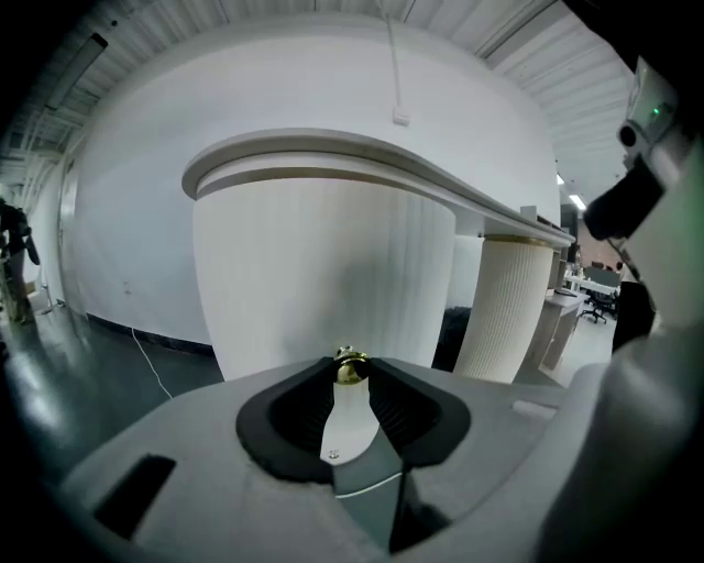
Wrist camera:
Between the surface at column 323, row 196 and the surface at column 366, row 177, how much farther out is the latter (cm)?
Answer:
4.0
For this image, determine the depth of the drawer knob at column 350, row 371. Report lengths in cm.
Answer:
10.4
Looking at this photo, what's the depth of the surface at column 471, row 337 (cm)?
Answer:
59.4
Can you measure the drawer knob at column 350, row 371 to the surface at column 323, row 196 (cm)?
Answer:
12.6
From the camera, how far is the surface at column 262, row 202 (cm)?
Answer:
10.9
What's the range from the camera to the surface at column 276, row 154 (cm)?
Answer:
12.1
